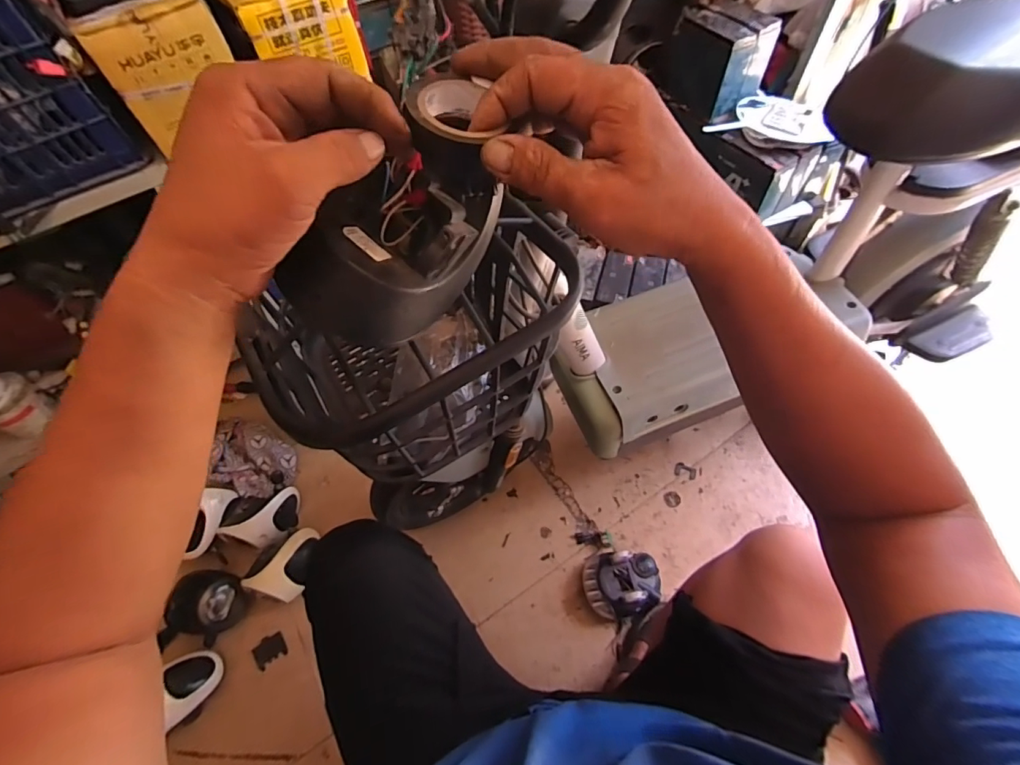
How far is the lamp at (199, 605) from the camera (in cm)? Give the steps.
Edges: (165, 610), (248, 610)
Real span ≈ 16.5 cm
Span in pixels = 248 − 165 = 83 px
Focal length ≈ 450 px
Depth = focal length × real span / span in pixels = 450 × 16.5 / 83 = 89.5 cm
